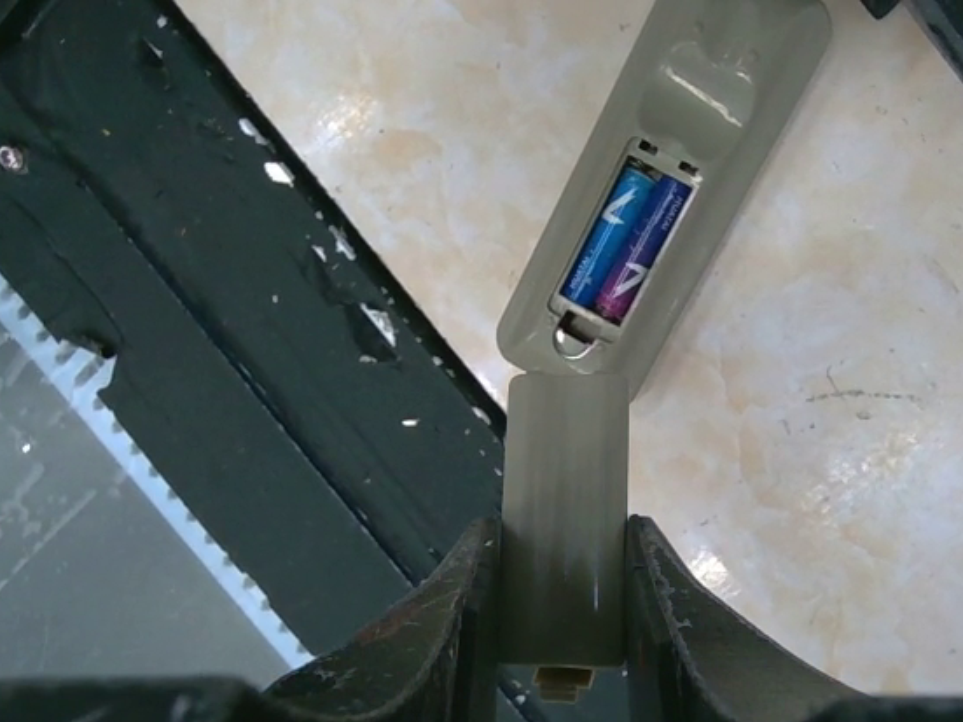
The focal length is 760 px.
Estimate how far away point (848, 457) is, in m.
0.243
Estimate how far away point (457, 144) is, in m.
0.245
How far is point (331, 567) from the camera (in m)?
0.277
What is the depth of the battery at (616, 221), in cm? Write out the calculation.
Physical span ≈ 4.3 cm
Endpoints: (575, 301), (644, 167)
Span in pixels = sqrt((644 - 575)^2 + (301 - 167)^2) = 151 px
Distance from the camera = focal length * physical span / span in pixels = 760 * 4.3 / 151 = 21.6 cm
